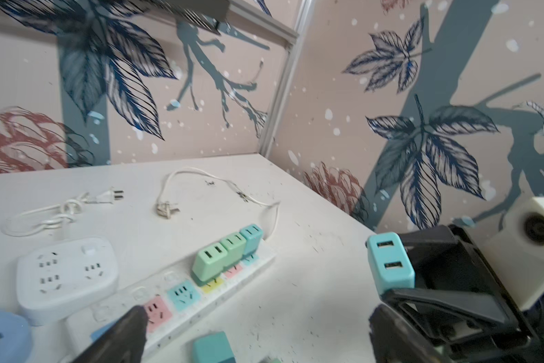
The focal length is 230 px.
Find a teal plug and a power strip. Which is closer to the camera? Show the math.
Teal plug: pixel (214, 362), depth ≈ 25.6 cm
Power strip: pixel (175, 302), depth ≈ 29.6 cm
Depths: 25.6 < 29.6
Answer: teal plug
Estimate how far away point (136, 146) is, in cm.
62.5
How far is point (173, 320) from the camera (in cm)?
27.6
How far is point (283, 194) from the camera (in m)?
0.705
